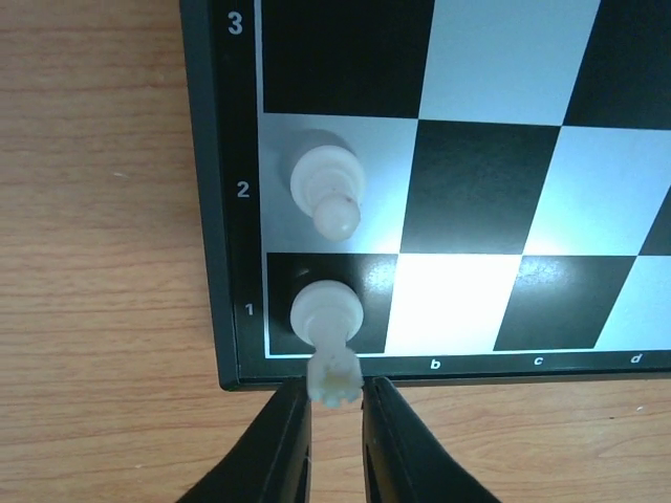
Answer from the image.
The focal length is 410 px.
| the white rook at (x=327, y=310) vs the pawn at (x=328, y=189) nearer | pawn |
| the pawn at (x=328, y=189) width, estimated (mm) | 15 |
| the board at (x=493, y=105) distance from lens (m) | 0.08 |
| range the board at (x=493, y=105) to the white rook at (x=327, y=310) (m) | 0.06 |
